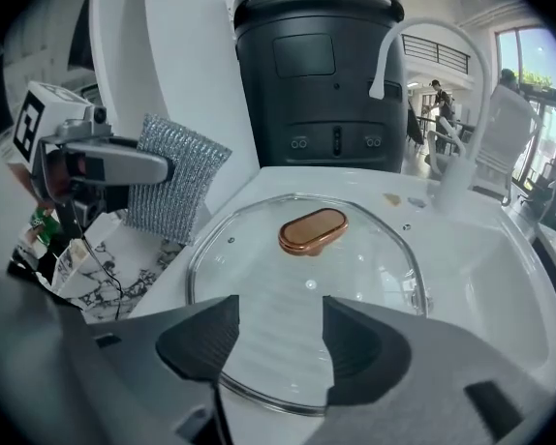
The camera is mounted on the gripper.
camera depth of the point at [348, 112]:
331 mm
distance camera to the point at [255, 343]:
133 mm
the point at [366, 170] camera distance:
299 mm
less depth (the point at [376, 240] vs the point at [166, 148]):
the point at [166, 148]
